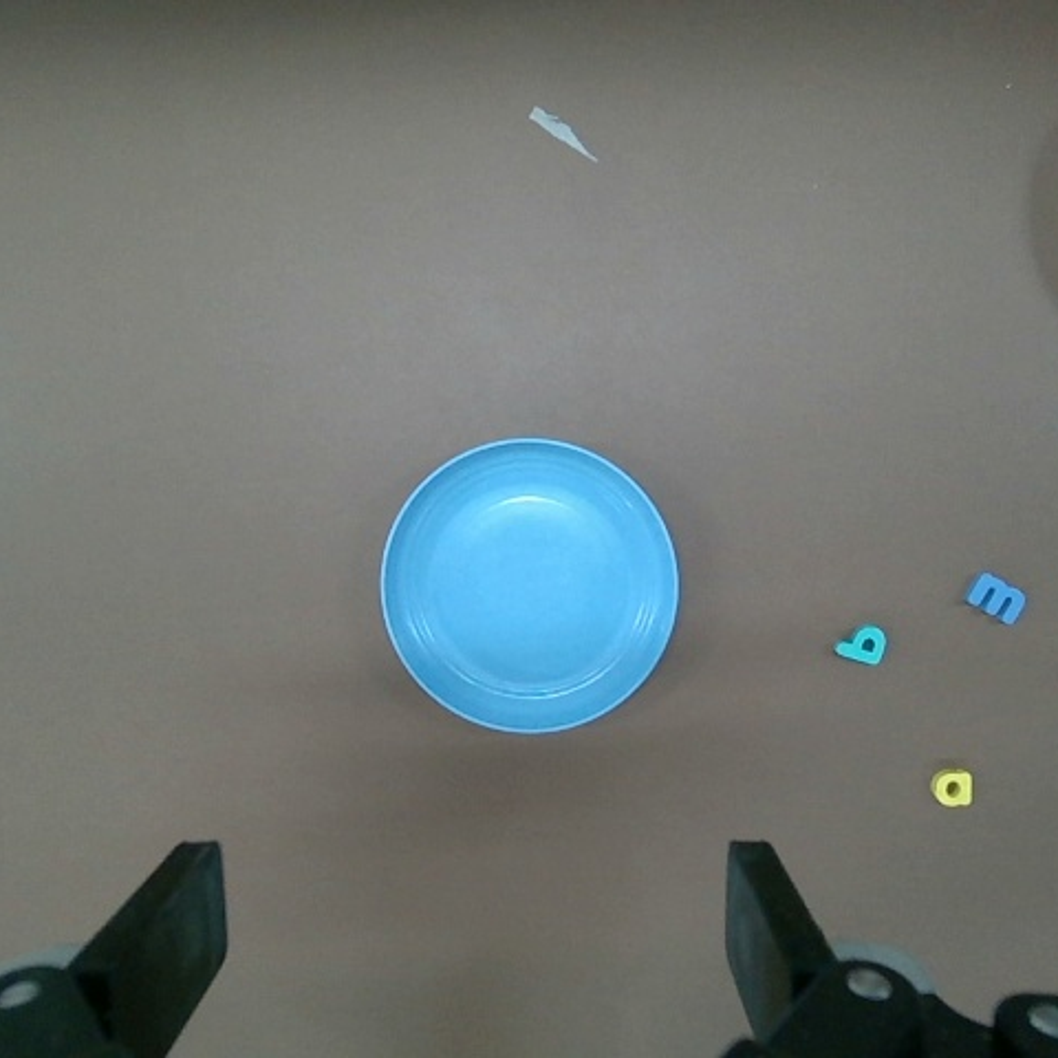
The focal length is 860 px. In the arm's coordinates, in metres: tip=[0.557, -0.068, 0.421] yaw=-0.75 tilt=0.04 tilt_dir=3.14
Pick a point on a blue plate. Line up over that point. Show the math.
Blue plate: pixel (527, 560)
Where the gripper would land: (535, 558)
Offset right in the picture ≈ -0.006 m
Offset up in the picture ≈ -0.001 m
Picture right, in the arm's axes = (cos(yaw), sin(yaw)) = (cos(-0.75), sin(-0.75)) = (0.732, -0.682)
Picture up, in the arm's axes = (-sin(yaw), cos(yaw)) = (0.682, 0.732)
Move = offset right × picture right + offset up × picture up = -0.006 × (0.732, -0.682) + (-0.001) × (0.682, 0.732) = (-0.005, 0.003) m
Goal = tip + move = (0.557, -0.068) + (-0.005, 0.003) = (0.552, -0.065) m
Length of the move = √((-0.005)² + 0.003²) = 0.006 m
Already lined up (within 0.02 m)? 0.006 < 0.02, so yes
